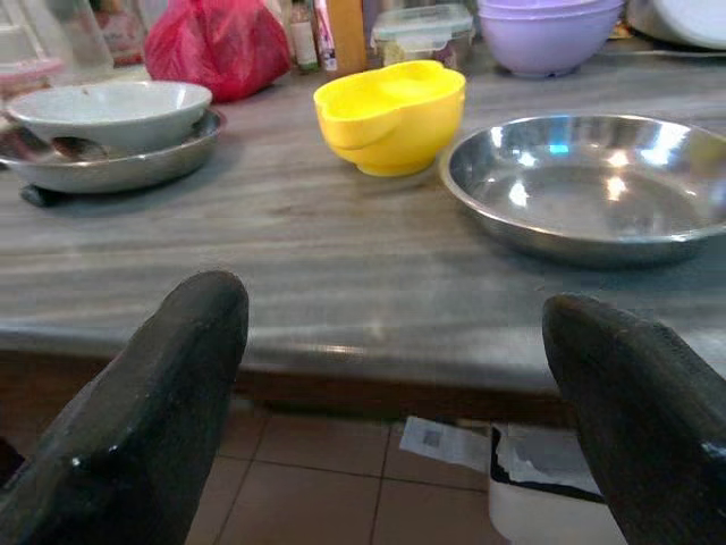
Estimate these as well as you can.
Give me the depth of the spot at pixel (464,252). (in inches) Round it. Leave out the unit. 10
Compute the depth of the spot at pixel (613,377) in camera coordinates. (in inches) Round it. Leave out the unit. 3
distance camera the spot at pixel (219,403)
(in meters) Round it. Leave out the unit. 0.08
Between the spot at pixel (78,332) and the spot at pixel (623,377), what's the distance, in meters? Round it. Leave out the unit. 0.25
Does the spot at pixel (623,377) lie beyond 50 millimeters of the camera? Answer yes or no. Yes.
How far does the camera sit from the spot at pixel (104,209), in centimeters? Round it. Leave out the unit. 36
